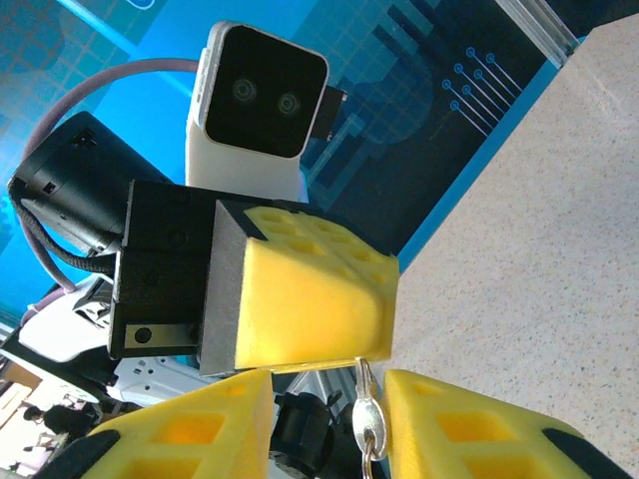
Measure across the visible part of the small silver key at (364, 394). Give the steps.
Actual size ≈ 2.3 cm
Edge pixels: (359, 359), (374, 460)
Size in pixels = √((374 - 359)² + (460 - 359)²) = 102 px
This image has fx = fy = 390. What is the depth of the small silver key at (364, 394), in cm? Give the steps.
Distance from the camera = focal length · actual size / size in pixels = 390 · 2.3 / 102 = 8.8 cm
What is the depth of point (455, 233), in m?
0.666
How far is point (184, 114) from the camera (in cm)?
67.1
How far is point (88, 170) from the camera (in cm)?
18.7
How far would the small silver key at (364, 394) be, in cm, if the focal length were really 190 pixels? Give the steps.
Distance from the camera = focal length · actual size / size in pixels = 190 · 2.3 / 102 = 4.3 cm
